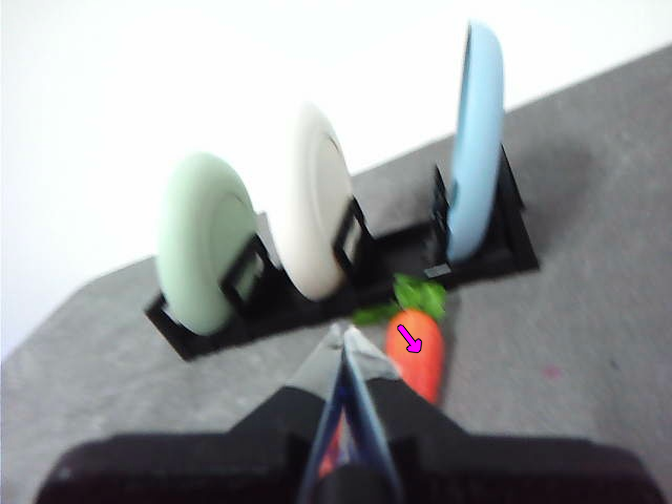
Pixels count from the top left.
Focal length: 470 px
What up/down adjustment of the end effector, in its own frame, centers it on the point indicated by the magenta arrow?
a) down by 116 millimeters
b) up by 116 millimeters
a
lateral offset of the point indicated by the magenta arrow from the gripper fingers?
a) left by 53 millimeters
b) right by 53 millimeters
b
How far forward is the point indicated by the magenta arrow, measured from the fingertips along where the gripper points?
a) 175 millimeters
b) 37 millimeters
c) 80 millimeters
a
